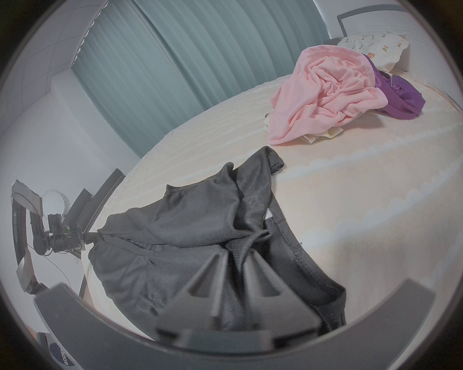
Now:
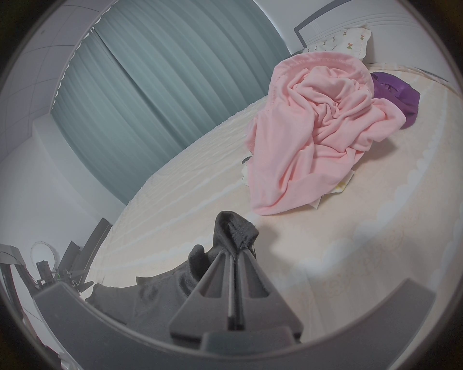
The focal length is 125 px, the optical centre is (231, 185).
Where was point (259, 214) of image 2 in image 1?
[273, 144]
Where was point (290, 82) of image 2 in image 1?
[311, 64]
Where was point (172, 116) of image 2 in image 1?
[199, 76]
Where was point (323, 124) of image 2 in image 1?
[326, 95]
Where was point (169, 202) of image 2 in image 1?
[195, 145]
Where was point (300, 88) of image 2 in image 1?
[316, 69]
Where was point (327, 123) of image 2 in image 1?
[329, 94]
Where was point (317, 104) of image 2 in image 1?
[325, 81]
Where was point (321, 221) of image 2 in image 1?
[312, 150]
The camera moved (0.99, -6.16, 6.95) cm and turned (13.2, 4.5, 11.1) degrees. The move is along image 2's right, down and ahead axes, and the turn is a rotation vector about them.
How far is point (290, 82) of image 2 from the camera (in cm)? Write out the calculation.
In image 1: (311, 64)
Lens distortion: too large to triangulate
Depth ≈ 12.2 cm
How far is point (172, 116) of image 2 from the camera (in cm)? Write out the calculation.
In image 1: (199, 76)
Lens distortion: too large to triangulate
Depth ≈ 119.4 cm
